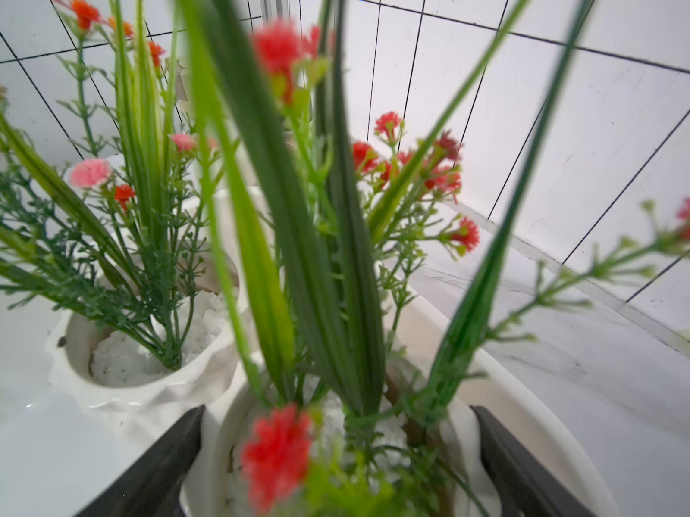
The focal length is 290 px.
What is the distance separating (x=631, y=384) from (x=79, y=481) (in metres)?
0.323

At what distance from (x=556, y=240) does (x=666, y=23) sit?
148 mm

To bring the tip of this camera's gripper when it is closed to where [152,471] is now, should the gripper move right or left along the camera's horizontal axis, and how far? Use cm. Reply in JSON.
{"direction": "left", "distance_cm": 3.6}

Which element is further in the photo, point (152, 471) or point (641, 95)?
point (641, 95)

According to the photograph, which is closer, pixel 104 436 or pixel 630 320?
pixel 104 436

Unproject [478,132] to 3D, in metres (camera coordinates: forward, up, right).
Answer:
(0.282, 0.113, 0.128)

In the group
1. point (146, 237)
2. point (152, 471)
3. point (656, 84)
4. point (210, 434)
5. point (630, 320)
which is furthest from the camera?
point (630, 320)

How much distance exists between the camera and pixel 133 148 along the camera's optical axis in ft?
0.312

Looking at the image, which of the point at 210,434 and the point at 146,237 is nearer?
the point at 210,434

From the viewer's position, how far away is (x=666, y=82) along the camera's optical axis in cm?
18.2

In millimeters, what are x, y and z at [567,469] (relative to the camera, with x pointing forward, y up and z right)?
(97, -65, 73)

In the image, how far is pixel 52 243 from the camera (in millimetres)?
96

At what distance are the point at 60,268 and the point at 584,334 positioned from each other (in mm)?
296

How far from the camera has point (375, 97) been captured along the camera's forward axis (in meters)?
0.361

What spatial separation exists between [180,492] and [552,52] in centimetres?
30.9

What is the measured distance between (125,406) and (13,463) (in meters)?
0.122

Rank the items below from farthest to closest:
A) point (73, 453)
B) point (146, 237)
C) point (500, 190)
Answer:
1. point (500, 190)
2. point (73, 453)
3. point (146, 237)

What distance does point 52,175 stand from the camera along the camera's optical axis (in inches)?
3.90

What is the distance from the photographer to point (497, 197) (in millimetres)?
295

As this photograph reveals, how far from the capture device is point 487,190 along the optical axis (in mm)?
300

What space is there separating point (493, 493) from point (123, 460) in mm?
182

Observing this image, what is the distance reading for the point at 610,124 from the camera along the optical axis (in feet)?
0.687

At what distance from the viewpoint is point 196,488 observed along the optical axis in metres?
0.072

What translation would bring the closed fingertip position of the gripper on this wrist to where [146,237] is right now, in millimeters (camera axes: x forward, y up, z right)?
(7, 58, -69)

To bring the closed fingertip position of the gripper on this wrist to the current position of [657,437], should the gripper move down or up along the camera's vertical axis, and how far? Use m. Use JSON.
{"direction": "down", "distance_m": 0.044}

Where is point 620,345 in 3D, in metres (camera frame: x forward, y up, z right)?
(0.205, -0.056, 0.190)

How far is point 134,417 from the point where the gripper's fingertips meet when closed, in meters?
0.080
